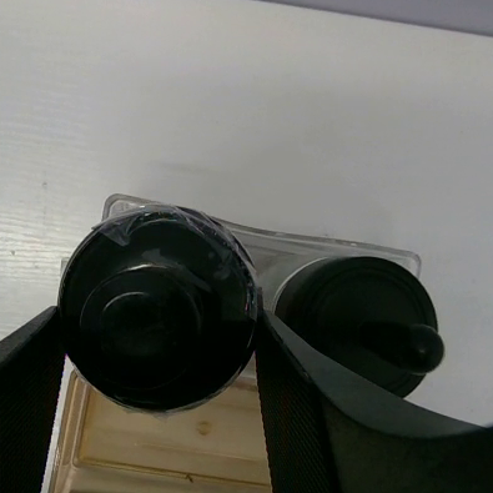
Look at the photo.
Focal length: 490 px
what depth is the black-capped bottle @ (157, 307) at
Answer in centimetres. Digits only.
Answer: 12.1
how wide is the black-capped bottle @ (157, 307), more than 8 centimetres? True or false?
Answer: false
